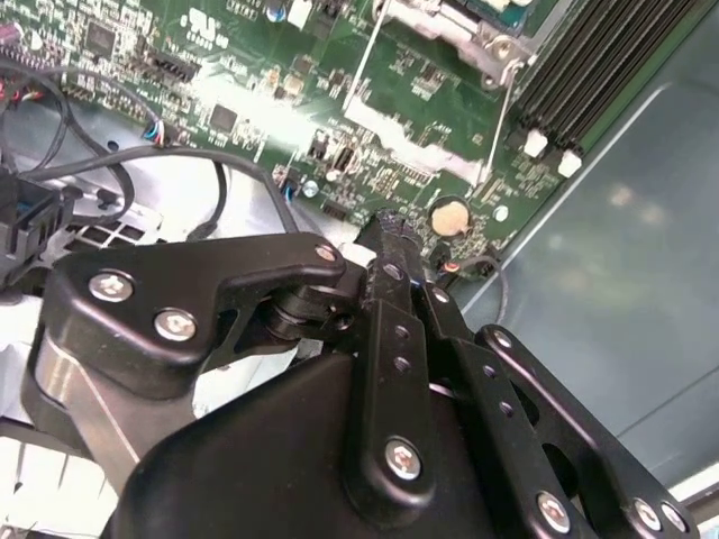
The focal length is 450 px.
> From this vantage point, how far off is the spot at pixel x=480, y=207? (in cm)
23
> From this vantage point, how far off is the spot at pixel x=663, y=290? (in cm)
15
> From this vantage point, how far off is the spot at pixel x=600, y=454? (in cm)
9
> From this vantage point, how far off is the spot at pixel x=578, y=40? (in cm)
19
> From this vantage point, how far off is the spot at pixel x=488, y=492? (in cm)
7
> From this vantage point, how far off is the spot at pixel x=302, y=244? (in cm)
11
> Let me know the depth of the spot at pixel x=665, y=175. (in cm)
17
